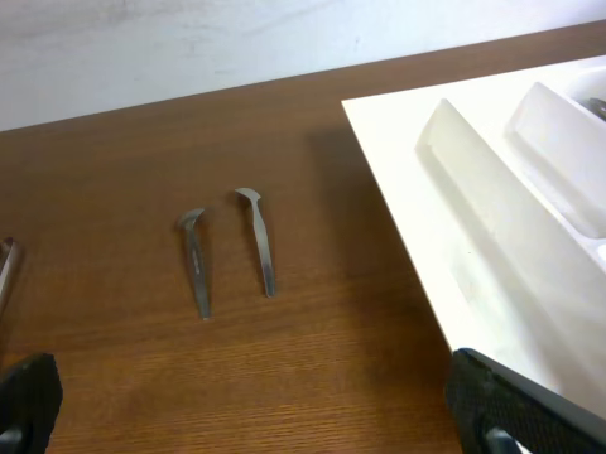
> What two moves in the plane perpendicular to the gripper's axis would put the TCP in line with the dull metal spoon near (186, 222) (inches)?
The in-plane displacement from the gripper axis to the dull metal spoon near (186, 222) amounts to 2.5 inches to the left and 3.5 inches down.
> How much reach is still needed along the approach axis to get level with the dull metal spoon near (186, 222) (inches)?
The approach depth from the fingertips to the dull metal spoon near (186, 222) is about 10.6 inches.
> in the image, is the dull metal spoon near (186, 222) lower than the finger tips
No.
